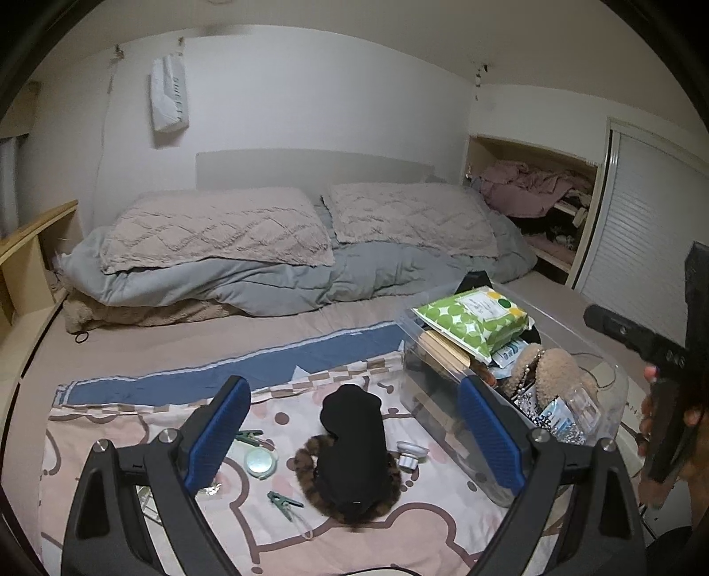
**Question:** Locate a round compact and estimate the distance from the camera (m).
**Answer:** 259,462, 0.341 m

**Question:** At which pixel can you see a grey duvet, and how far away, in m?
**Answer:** 275,278, 0.694 m

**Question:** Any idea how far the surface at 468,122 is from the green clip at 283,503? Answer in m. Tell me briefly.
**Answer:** Straight line: 1.810 m.

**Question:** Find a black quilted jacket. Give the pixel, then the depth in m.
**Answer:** I can't see the black quilted jacket here.

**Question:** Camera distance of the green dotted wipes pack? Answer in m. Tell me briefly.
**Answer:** Around 0.365 m.

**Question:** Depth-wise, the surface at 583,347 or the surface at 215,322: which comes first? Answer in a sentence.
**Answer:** That would be the surface at 583,347.

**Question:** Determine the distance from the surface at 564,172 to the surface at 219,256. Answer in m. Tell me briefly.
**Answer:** Estimated: 1.566 m.

